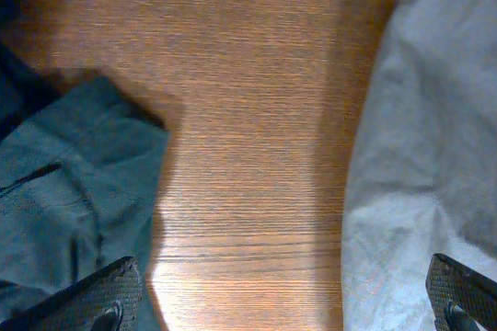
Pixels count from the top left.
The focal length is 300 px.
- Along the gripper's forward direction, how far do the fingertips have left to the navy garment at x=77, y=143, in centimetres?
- 6.9 cm
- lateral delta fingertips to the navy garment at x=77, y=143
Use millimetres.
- 105 mm left
